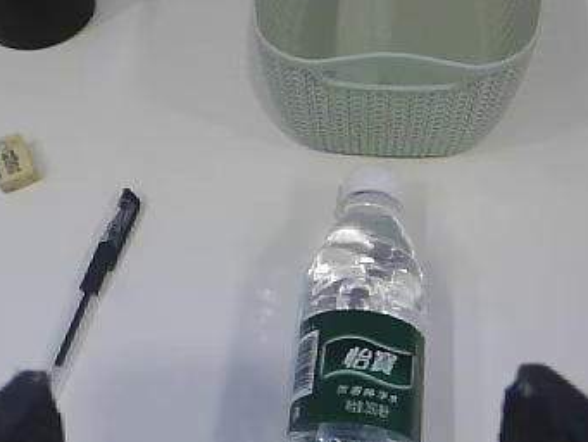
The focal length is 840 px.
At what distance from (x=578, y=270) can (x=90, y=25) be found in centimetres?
35.0

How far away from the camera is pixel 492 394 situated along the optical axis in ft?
1.38

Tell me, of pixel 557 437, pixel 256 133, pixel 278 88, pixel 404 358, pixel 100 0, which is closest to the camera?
pixel 557 437

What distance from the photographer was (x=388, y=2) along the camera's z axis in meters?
0.57

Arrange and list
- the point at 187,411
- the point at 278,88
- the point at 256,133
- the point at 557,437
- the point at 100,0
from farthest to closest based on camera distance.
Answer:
the point at 100,0 → the point at 256,133 → the point at 278,88 → the point at 187,411 → the point at 557,437

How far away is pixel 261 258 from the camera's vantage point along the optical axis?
468 millimetres

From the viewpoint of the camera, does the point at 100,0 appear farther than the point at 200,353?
Yes

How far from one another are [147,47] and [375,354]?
0.28 meters

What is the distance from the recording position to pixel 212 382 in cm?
43.0

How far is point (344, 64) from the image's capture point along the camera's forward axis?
41.8cm

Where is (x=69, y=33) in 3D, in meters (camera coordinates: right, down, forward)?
(-0.149, -0.125, 0.563)

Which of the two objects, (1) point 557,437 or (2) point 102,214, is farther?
(2) point 102,214

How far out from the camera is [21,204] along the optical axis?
1.625ft

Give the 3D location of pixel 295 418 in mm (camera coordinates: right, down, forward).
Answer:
(1, 86, 371)

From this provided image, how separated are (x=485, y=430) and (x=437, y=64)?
0.18 m

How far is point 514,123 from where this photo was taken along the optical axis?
0.51 meters

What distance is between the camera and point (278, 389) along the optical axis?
1.398 ft

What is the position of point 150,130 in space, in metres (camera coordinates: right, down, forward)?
(-0.088, -0.056, 0.520)

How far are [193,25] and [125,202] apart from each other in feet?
0.49

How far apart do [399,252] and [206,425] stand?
128 mm

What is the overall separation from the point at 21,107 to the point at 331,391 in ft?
0.96

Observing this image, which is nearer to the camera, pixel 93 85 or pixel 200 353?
pixel 200 353

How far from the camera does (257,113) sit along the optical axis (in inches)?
20.58
